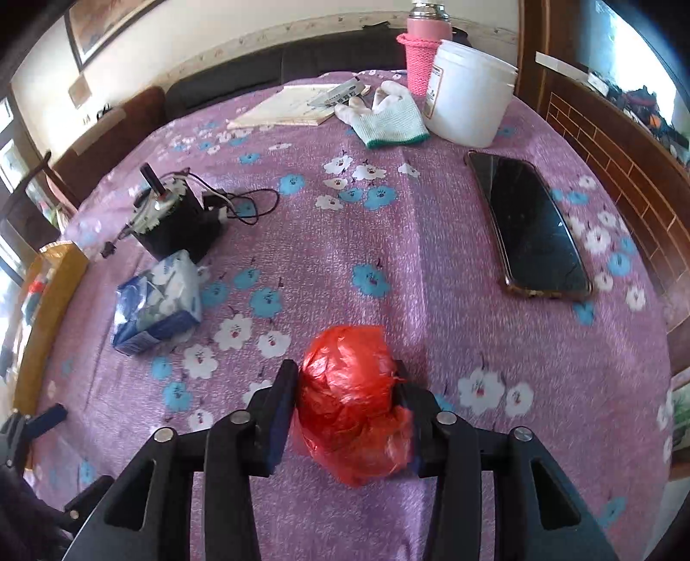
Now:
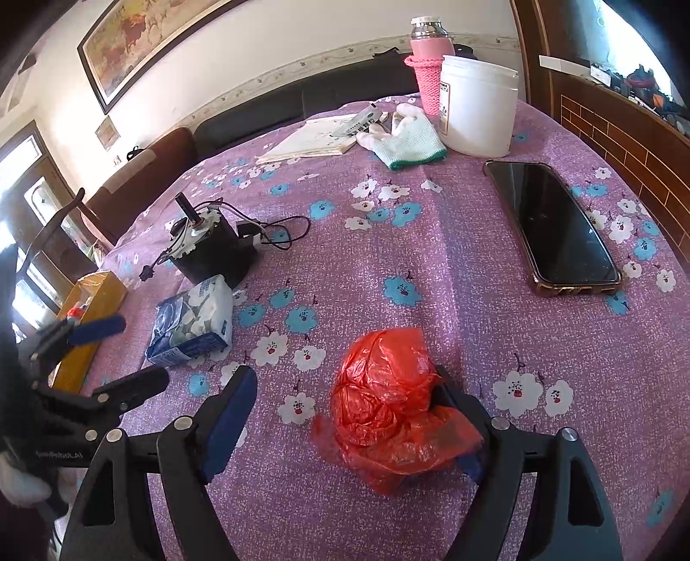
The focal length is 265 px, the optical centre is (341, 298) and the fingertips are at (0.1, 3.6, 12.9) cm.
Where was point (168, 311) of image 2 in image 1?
[131, 292]
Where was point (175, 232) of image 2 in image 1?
[138, 203]
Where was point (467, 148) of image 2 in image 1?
[450, 135]
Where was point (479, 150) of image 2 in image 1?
[462, 139]
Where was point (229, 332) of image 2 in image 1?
[198, 310]
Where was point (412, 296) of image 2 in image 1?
[380, 286]
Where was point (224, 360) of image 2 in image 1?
[186, 342]
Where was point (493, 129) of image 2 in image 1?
[481, 120]
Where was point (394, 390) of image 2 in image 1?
[353, 394]
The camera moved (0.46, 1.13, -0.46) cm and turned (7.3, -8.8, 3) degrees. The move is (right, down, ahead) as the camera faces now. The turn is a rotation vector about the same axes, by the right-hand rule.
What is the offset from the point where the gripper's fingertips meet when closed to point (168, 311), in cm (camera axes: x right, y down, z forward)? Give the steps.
Match in image 1: (131, 292)
Lens distortion: too large to triangulate
Depth ≈ 17.6 cm
Right of the camera ≈ -13.5 cm
Down from the camera ≈ 1.0 cm
Offset = (right, down, depth) − fingertips = (-13.5, 1.0, 17.6) − (0.1, 3.6, 12.9) = (-13.6, -2.6, 4.7) cm
Would closing now pinch that exact spot? no
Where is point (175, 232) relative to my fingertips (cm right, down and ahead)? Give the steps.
Match in image 1: (138, 203)
Lens distortion: too large to triangulate
Depth ≈ 20.0 cm
Right of the camera ≈ -14.9 cm
Down from the camera ≈ -5.9 cm
Offset = (right, down, depth) − fingertips = (-14.9, -5.9, 20.0) − (0.1, 3.6, 12.9) = (-15.0, -9.5, 7.1) cm
Would closing now pinch that exact spot? no
